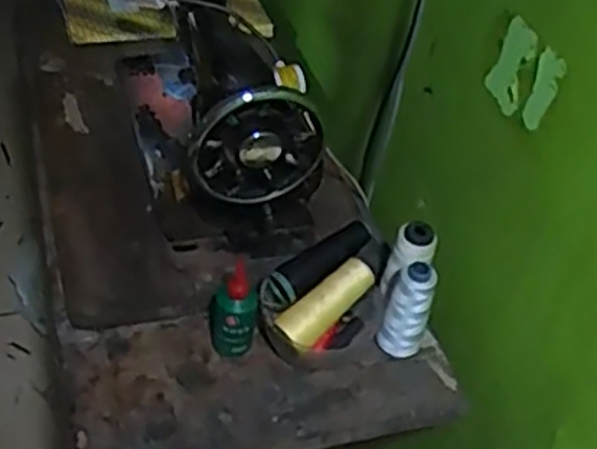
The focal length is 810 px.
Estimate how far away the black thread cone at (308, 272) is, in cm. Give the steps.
Opposite edges: (260, 304), (364, 224)
True size: about 13.3 cm
Apparent size = sqrt((364 - 260)^2 + (304 - 224)^2) = 131 px
Distance from the camera = focal length * true size / apparent size = 810 * 13.3 / 131 = 82.2 cm
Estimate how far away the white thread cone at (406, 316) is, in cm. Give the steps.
Opposite edges: (424, 262), (393, 358)
True size: about 10.1 cm
Apparent size = sqrt((424 - 393)^2 + (358 - 262)^2) = 101 px
Distance from the camera = focal length * true size / apparent size = 810 * 10.1 / 101 = 81.0 cm
